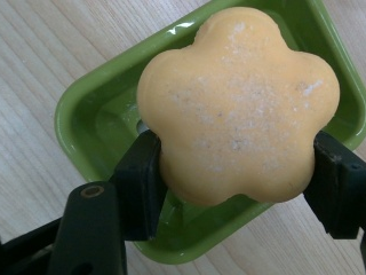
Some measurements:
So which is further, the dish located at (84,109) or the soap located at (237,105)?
It's the dish.
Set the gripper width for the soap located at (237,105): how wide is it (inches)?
Approximately 2.2 in.
